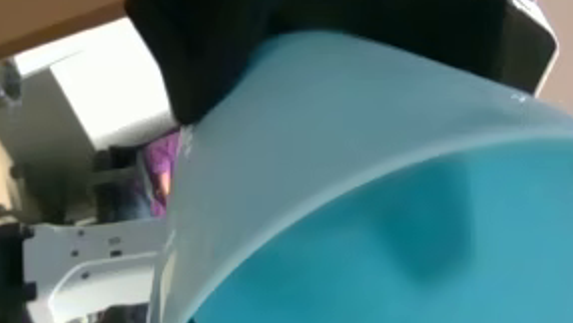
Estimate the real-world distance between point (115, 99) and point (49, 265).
2.52 metres.
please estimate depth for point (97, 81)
2.79 metres.
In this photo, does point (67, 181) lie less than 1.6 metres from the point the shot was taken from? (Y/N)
N.
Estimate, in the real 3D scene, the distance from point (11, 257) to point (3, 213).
2.42 metres.
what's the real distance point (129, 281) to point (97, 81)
2.49 metres.
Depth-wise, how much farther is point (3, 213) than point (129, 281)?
2.18 metres.
